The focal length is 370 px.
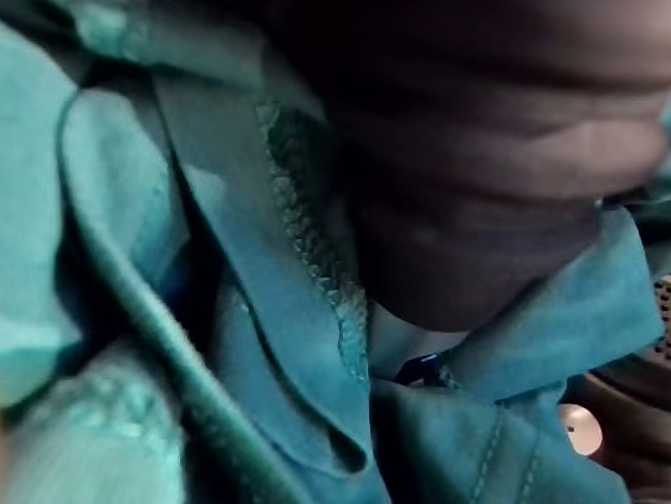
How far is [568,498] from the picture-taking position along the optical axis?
0.232 feet

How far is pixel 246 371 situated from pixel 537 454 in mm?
59

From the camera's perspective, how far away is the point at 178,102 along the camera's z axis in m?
0.064

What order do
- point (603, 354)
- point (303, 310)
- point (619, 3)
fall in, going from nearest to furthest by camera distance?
point (619, 3), point (303, 310), point (603, 354)

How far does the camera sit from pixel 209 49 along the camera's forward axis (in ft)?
0.182

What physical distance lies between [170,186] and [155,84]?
0.018 metres

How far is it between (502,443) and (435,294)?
0.108ft

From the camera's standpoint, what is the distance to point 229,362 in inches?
2.55

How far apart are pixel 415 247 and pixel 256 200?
0.031 m

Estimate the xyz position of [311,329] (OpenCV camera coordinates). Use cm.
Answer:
(-0.5, 1.5, 7.3)

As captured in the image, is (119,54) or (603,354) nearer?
(119,54)

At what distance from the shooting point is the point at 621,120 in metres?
0.053

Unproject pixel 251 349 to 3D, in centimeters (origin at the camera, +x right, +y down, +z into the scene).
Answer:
(-1.5, 1.8, 6.8)

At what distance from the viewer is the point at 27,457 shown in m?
0.041

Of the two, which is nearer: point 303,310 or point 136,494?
point 136,494

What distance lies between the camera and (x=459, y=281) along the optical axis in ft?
0.231

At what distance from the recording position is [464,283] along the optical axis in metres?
0.070

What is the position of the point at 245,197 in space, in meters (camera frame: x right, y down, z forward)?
(-0.017, -0.010, 0.069)

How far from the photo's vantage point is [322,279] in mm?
76

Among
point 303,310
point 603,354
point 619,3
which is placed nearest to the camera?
point 619,3

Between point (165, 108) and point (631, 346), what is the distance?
11.7 cm

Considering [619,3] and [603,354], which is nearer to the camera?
[619,3]

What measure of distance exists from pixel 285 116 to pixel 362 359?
0.167 feet
